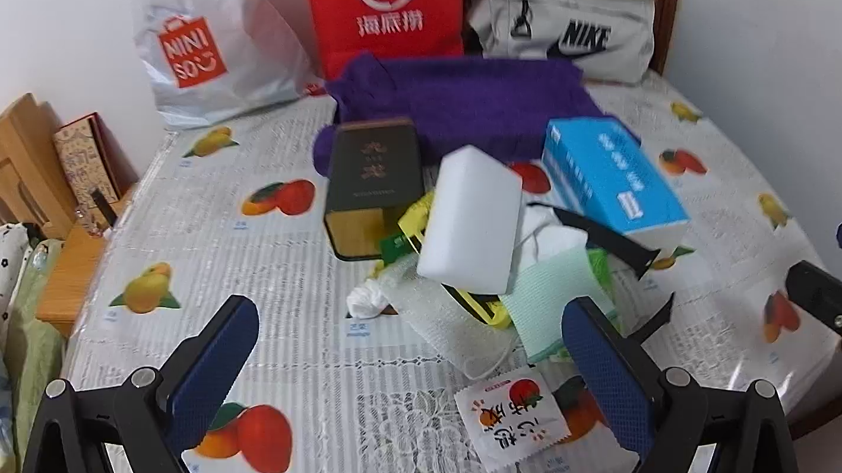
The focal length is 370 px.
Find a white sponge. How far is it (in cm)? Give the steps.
Location: (477, 196)
Edge pixels: (459, 288), (489, 156)
Apparent size = √((489 - 459)² + (288 - 156)²) = 135 px
True size ≈ 8.3 cm
Distance from the camera = focal length · true size / apparent size = 370 · 8.3 / 135 = 22.7 cm
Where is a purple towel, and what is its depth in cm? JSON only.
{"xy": [494, 105], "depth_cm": 47.8}
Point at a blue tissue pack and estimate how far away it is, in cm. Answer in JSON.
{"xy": [600, 172], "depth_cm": 29.0}
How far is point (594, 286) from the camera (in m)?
0.22
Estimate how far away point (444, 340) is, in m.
0.25
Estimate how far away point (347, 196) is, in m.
0.28
